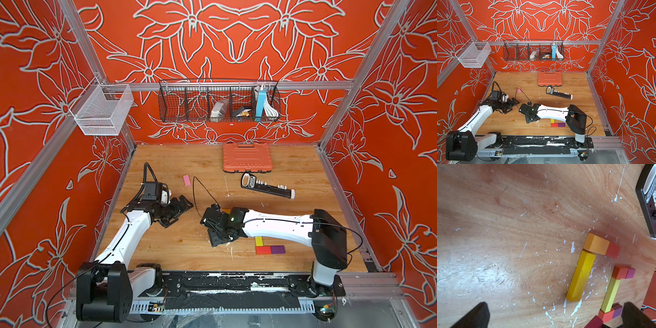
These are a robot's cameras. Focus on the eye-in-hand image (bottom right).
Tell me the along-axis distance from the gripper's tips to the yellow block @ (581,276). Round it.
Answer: 13 cm
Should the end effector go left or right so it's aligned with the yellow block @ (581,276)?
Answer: right
